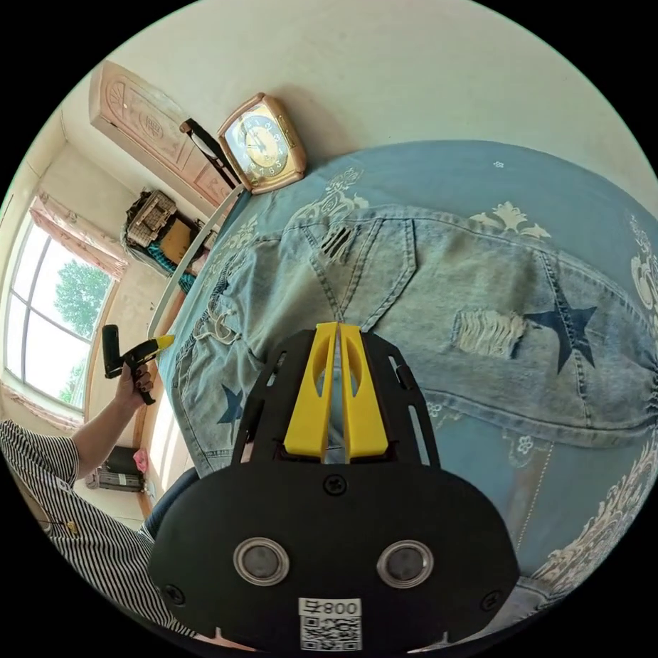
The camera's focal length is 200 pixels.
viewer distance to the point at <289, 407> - 7 cm
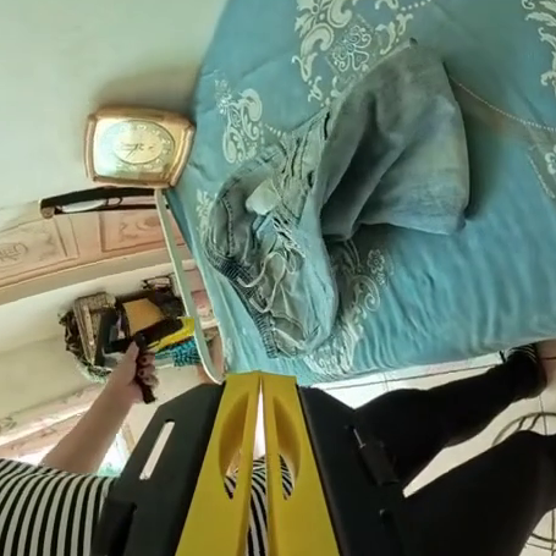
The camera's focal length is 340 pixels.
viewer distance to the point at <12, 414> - 212 cm
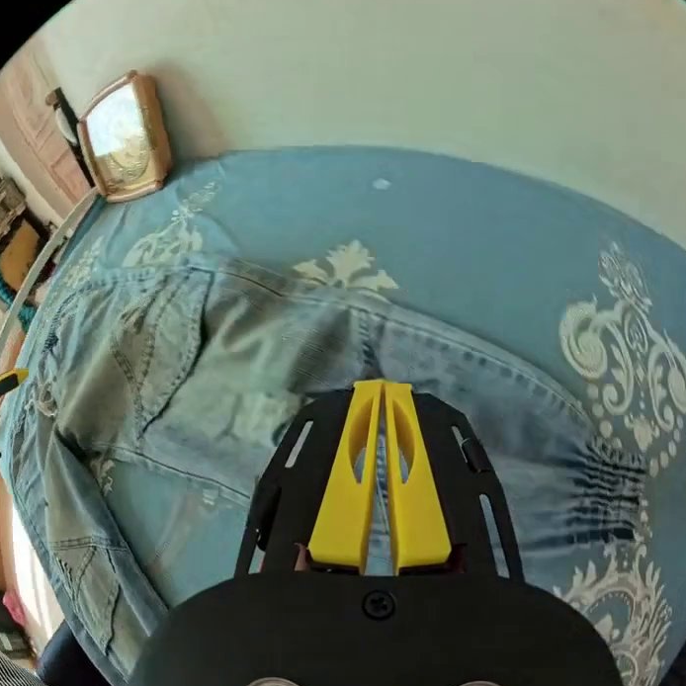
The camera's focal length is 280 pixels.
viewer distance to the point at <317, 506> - 6 cm
